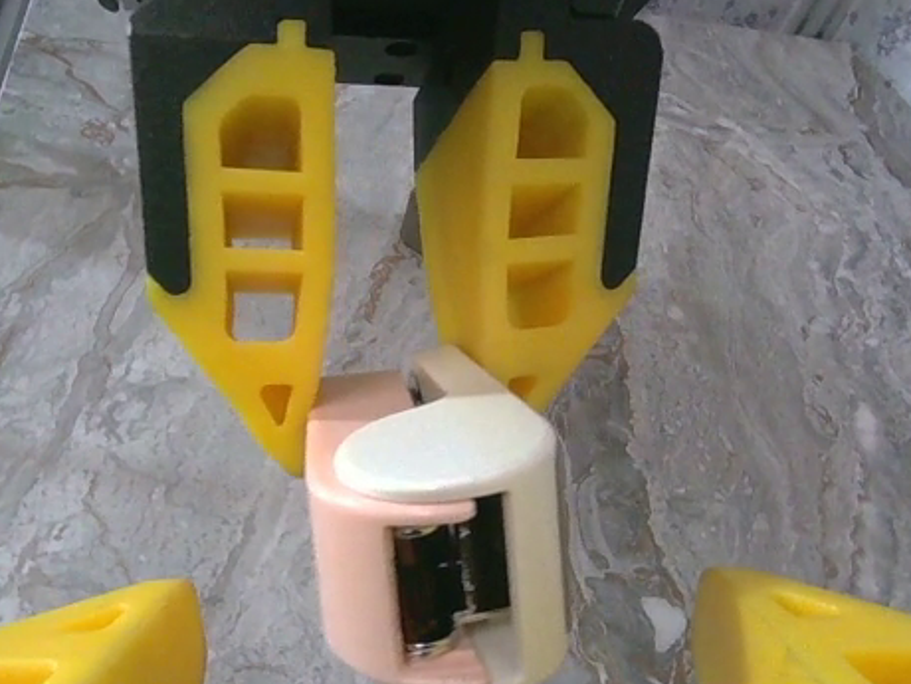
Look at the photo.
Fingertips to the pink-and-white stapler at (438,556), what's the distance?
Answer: 15 millimetres
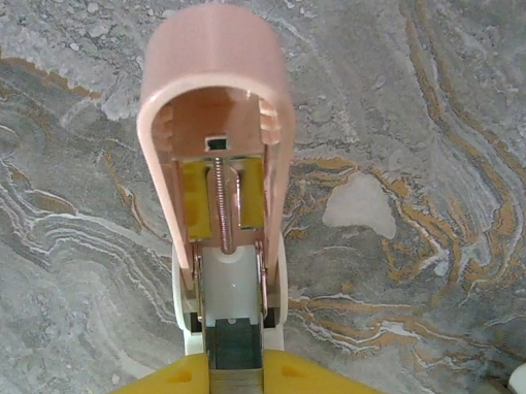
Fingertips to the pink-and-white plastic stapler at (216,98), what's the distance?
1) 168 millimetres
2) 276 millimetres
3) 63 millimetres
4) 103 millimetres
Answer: 3)
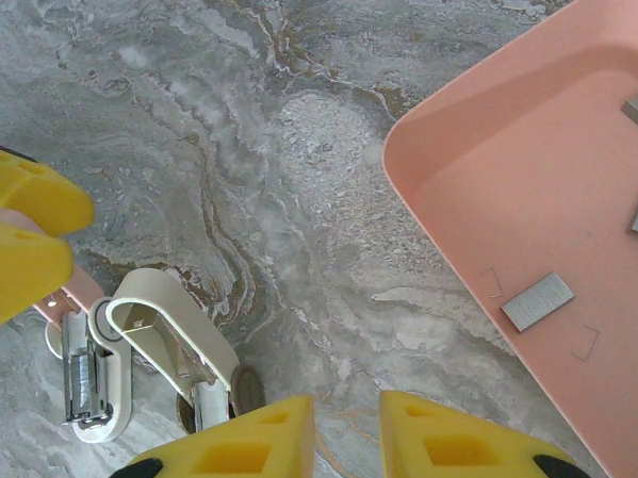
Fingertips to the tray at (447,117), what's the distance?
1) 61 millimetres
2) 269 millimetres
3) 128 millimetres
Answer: 3)
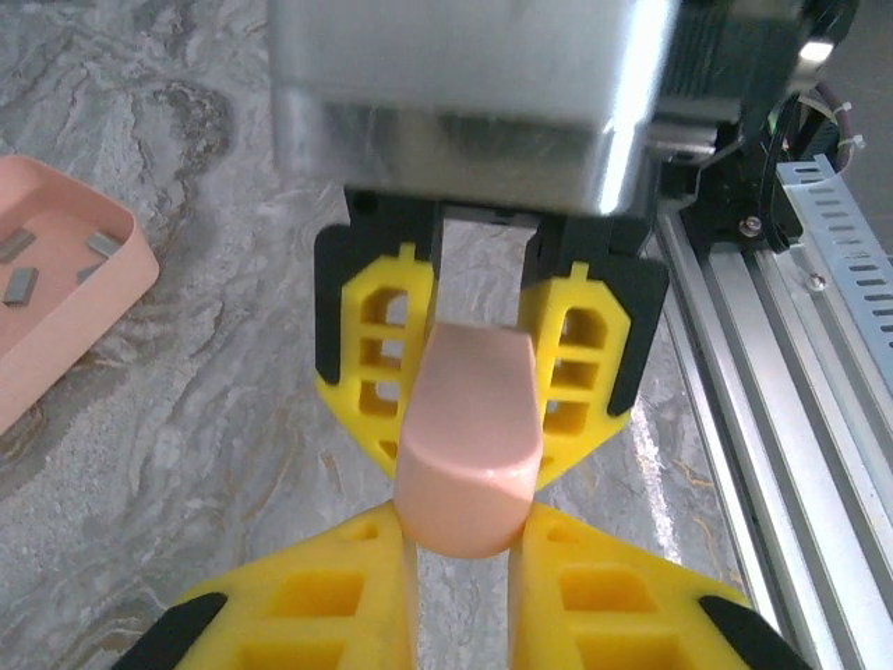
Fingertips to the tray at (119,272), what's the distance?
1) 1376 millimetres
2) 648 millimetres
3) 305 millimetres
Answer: 3)
